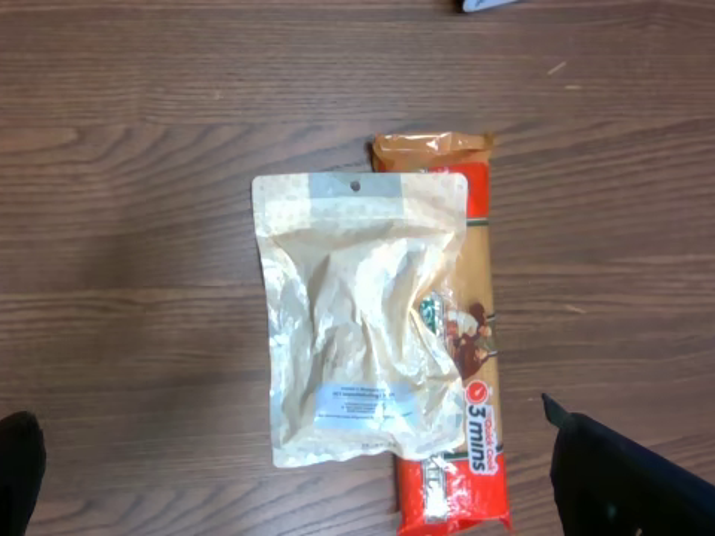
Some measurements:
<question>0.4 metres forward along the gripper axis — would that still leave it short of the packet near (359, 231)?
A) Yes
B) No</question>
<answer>B)</answer>
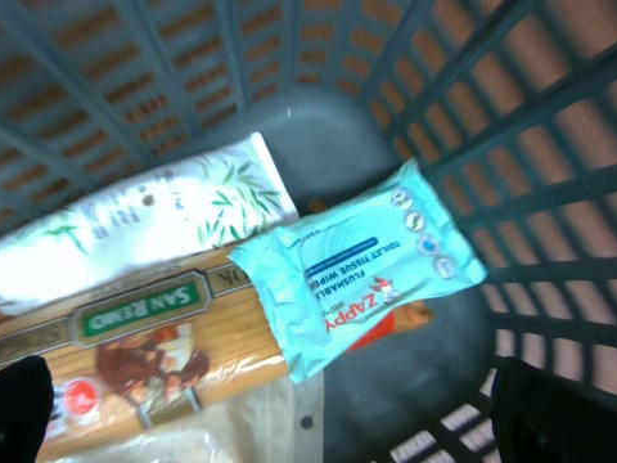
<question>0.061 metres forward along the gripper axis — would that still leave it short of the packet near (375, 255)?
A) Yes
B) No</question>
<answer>A)</answer>
